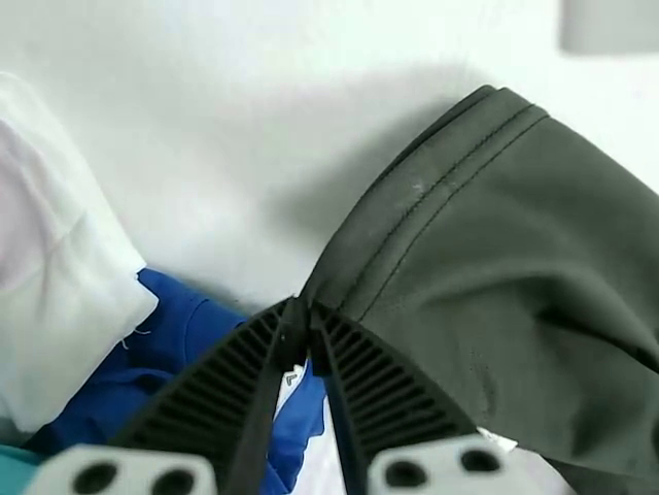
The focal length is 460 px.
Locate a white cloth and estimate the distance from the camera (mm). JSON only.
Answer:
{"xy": [51, 278], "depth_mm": 179}

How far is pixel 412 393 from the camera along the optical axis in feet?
0.303

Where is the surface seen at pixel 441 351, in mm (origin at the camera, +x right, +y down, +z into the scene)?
(44, 41, 183)

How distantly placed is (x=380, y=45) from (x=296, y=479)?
186 millimetres

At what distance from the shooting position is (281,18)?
185 millimetres

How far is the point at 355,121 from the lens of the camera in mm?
190

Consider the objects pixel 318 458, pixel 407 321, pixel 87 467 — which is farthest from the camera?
pixel 318 458

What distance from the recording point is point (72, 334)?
178 mm

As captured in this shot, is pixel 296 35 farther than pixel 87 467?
Yes

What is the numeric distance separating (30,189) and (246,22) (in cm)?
10.8

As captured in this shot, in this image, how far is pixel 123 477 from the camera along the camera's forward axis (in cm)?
6.9

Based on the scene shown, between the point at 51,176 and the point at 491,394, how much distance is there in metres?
0.194

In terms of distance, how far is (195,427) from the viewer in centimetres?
8.5

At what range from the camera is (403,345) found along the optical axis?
175 millimetres

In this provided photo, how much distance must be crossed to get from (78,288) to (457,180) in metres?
0.147

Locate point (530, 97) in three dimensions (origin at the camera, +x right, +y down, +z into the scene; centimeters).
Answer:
(8.0, -6.0, 18.6)

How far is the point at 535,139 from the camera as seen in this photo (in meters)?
0.175

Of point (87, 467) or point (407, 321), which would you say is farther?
point (407, 321)

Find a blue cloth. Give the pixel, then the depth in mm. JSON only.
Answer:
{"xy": [165, 351], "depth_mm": 193}
